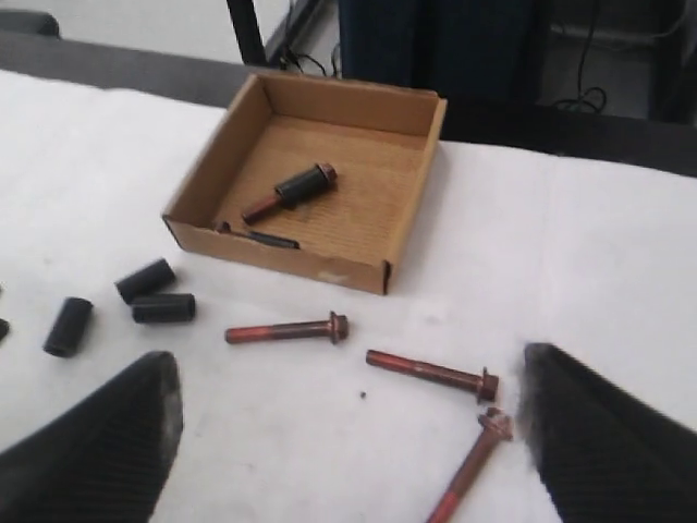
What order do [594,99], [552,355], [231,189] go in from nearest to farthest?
1. [552,355]
2. [231,189]
3. [594,99]

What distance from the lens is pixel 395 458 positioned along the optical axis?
0.914 ft

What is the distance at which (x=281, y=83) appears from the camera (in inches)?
16.66

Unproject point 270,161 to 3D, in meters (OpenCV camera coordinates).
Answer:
(-0.061, -0.058, 0.414)

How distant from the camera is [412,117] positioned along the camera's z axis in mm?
408

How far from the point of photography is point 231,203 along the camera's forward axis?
39.1 cm

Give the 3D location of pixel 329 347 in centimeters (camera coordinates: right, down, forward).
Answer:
(-1.2, 6.6, 31.8)

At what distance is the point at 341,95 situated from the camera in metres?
0.414

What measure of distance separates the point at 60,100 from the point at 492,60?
794 mm

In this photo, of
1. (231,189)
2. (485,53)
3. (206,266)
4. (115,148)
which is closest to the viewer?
(206,266)

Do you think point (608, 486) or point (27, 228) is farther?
point (27, 228)

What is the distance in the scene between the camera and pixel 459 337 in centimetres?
31.7

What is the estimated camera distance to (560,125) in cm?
42.2

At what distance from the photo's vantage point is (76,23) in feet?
6.212

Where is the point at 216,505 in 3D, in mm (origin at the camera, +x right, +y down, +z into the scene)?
(-67, 135, 270)

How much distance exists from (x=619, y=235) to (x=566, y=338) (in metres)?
0.088

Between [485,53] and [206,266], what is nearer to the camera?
[206,266]

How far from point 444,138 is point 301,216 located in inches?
5.28

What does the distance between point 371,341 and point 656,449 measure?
0.811ft

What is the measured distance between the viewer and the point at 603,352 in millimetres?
306

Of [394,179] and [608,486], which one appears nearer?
[608,486]

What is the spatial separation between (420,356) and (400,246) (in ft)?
0.214

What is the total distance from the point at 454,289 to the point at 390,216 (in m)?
0.071
